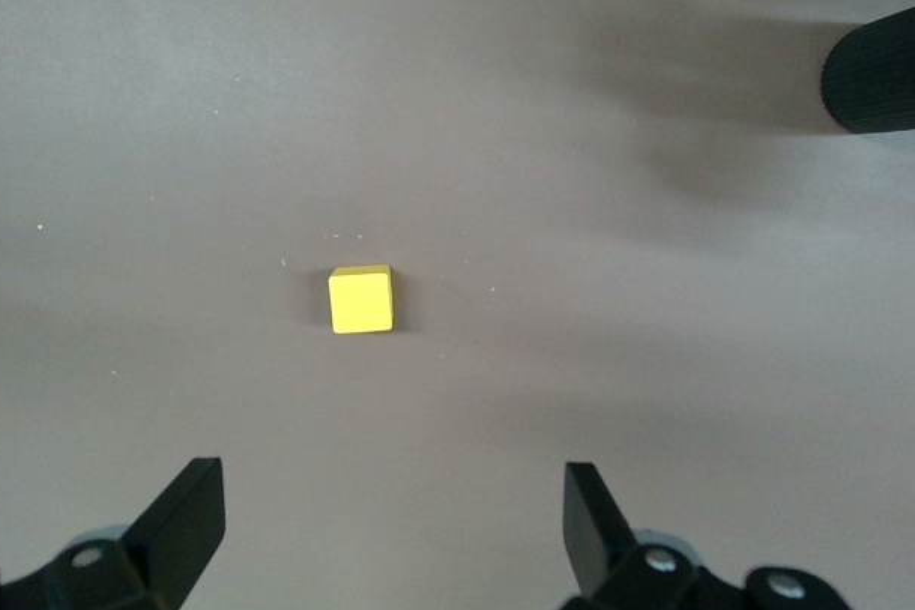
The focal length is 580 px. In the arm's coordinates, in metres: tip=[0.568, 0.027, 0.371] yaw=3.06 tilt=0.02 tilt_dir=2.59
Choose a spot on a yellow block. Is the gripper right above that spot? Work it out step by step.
Yellow block: at (362, 299)
Where the gripper would land: (415, 280)
Error right in the picture ≈ -0.042 m
Error up in the picture ≈ -0.008 m
Picture right, in the arm's axes = (cos(yaw), sin(yaw)) = (cos(3.06), sin(3.06)) = (-0.997, 0.082)
Picture up, in the arm's axes = (-sin(yaw), cos(yaw)) = (-0.082, -0.997)
Move = error right × picture right + error up × picture up = -0.042 × (-0.997, 0.082) + (-0.008) × (-0.082, -0.997) = (0.043, 0.005) m
Goal = tip + move = (0.568, 0.027) + (0.043, 0.005) = (0.611, 0.032) m
Length of the move = √(0.043² + 0.005²) = 0.043 m
Lined up (within 0.02 m)? 0.043 ≥ 0.02, so no
